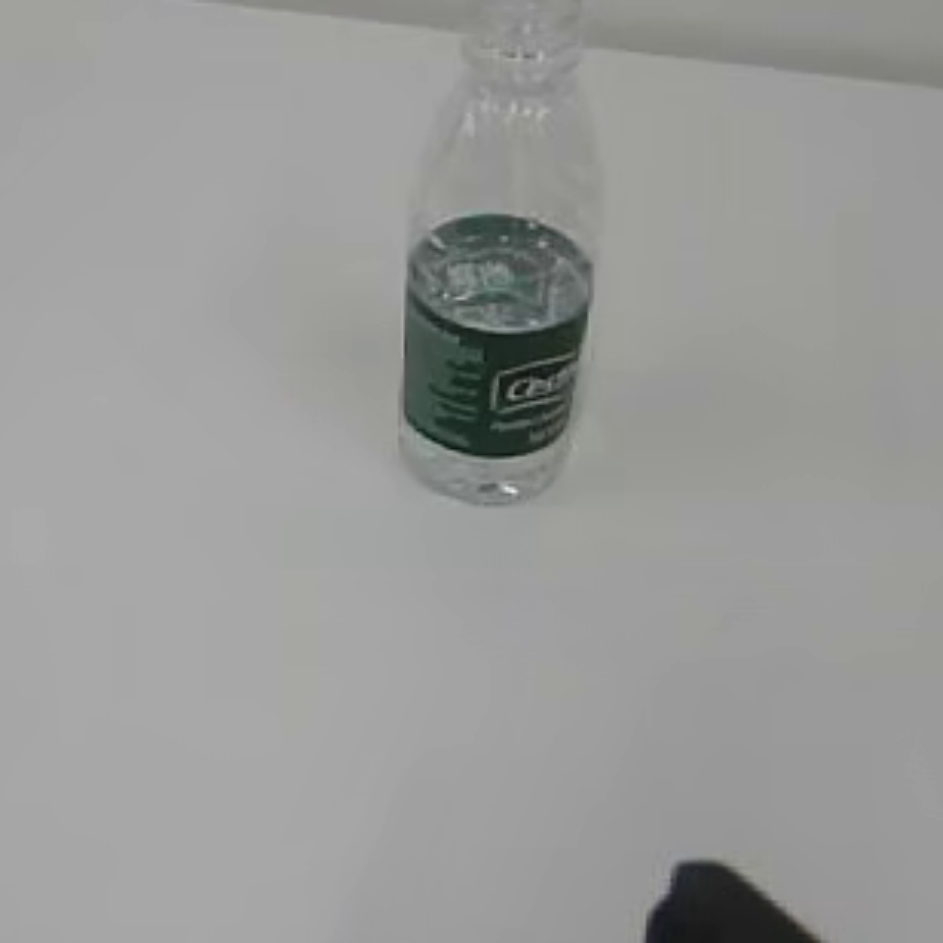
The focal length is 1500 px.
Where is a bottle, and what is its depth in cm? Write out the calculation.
Pixel: (497, 246)
Opposite edges: (413, 229), (596, 246)
Apparent span = sqrt((596 - 413)^2 + (246 - 229)^2) = 184 px
Actual span: about 5.5 cm
Depth = focal length * actual span / apparent span = 1500 * 5.5 / 184 = 44.8 cm
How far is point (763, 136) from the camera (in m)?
0.645
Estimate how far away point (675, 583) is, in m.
0.492
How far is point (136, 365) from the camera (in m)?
0.569
